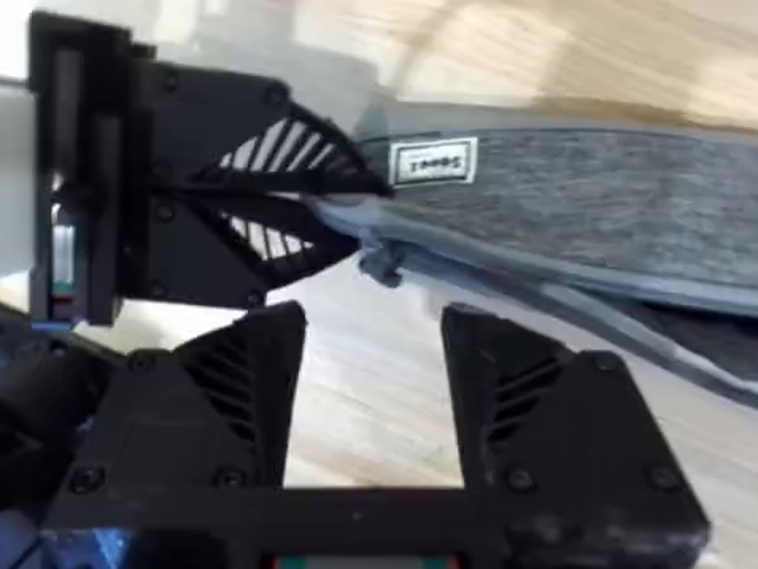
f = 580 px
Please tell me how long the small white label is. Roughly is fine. 36 mm.
